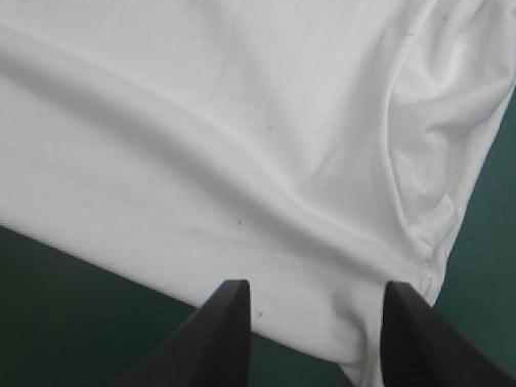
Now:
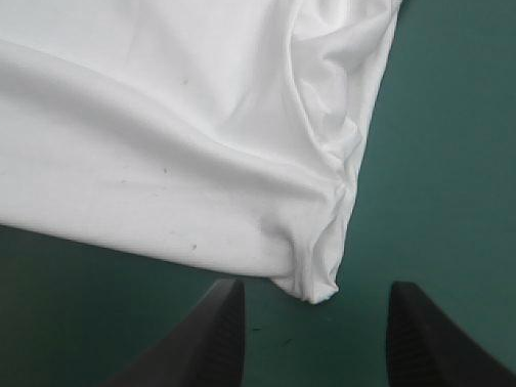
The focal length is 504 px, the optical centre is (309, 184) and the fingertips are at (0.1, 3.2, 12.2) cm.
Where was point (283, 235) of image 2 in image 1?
[355, 322]
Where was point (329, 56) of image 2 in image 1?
[432, 129]
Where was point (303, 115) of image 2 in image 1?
[394, 191]
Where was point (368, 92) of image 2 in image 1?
[472, 164]
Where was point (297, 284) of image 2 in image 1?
[365, 381]
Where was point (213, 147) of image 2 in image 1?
[291, 210]
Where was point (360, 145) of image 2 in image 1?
[456, 226]
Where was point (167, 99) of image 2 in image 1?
[248, 145]
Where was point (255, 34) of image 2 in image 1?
[350, 82]
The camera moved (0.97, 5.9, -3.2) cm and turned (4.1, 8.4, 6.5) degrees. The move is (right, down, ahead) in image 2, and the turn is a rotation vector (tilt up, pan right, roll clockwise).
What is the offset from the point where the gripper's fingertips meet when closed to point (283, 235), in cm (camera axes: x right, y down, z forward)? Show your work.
Match in image 1: (355, 322)
Lens distortion: small
Corrected for the turn = (355, 322) rotated by (-4.1, -8.4, -6.5) degrees = (299, 359)
Parallax in y = 359 - 235 = 124 px
Pixels from centre = 359 - 184 = 175 px
Depth = (focal length * move down - pixels from centre * move ahead) / parallax = (504 * 5.9 - 175 * (-3.2)) / 124 = (2973.6 - (-560)) / 124 = 3533.6 / 124 = 28.5 cm
Right of the camera = (x - centre x) * depth / focal length = (283 - 309) * 28.5 / 504 = -1.5 cm
Down from the camera = (y - centre y) * depth / focal length = (235 - 184) * 28.5 / 504 = 2.9 cm
From the fingertips = (right, down, depth) - fingertips = (-1.5, 2.9, 28.5) - (0.1, 3.2, 12.2) = (-1.6, -0.3, 16.3) cm
Is that point where the fingertips would close? no
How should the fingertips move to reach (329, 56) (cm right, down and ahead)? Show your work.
Match in image 1: (432, 129)
Lens distortion: small
Corrected for the turn = (432, 129) rotated by (-4.1, -8.4, -6.5) degrees = (351, 157)
Parallax in y = 157 - 56 = 101 px
Pixels from centre = 157 - 184 = -27 px
Depth = (focal length * move down - pixels from centre * move ahead) / parallax = (504 * 5.9 - (-27) * (-3.2)) / 101 = (2973.6 - 86.4) / 101 = 2887.2 / 101 = 28.6 cm
Right of the camera = (x - centre x) * depth / focal length = (329 - 309) * 28.6 / 504 = 1.1 cm
Down from the camera = (y - centre y) * depth / focal length = (56 - 184) * 28.6 / 504 = -7.3 cm
From the fingertips = (right, down, depth) - fingertips = (1.1, -7.3, 28.6) - (0.1, 3.2, 12.2) = (1.0, -10.5, 16.4) cm
Is that point where the fingertips would close? no
